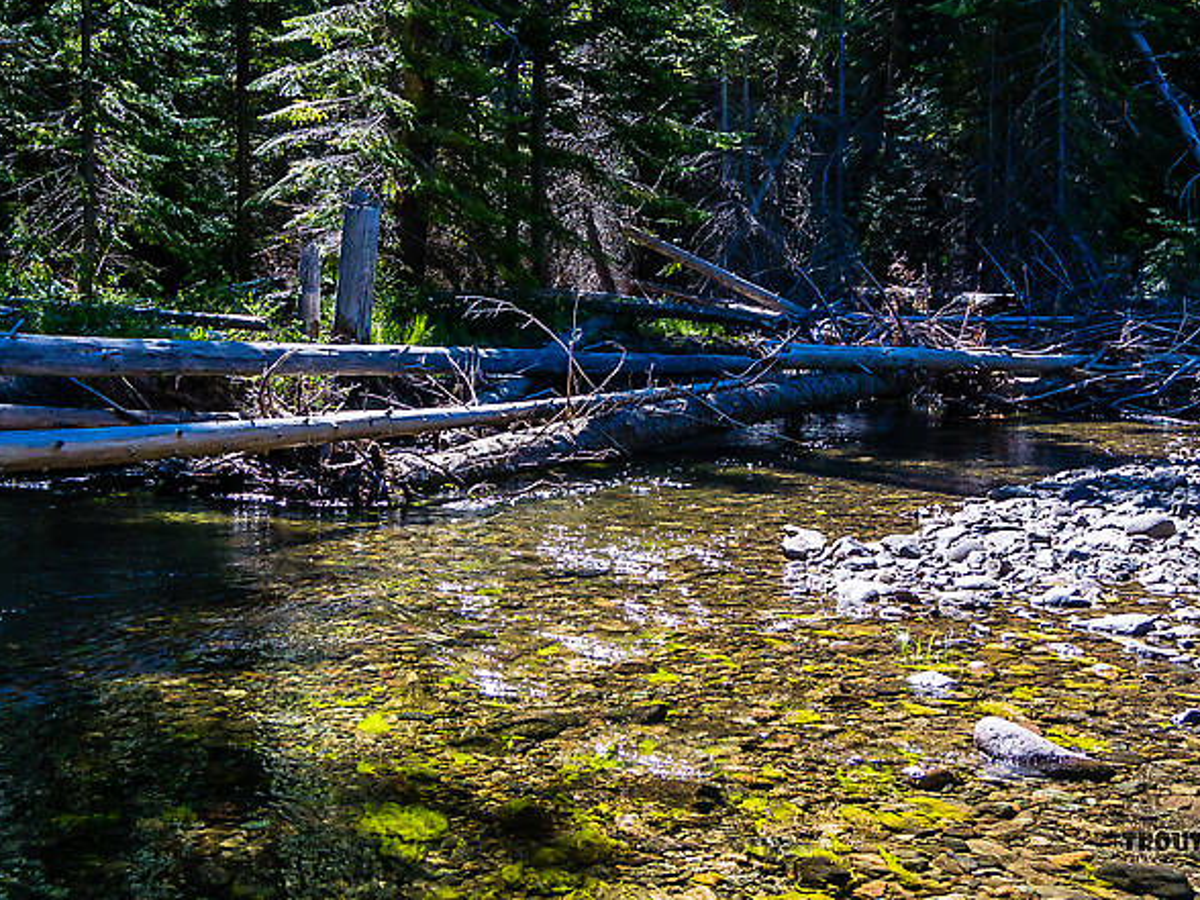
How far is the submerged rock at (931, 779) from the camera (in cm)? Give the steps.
Edge pixels: (904, 778), (960, 779)
True size ≈ 20.5 cm
Size in the image = √((960 - 904)² + (779 - 778)²) = 56 px
Focal length ≈ 1000 px
Depth = focal length · true size / size in the image = 1000 · 20.5 / 56 = 366.1 cm
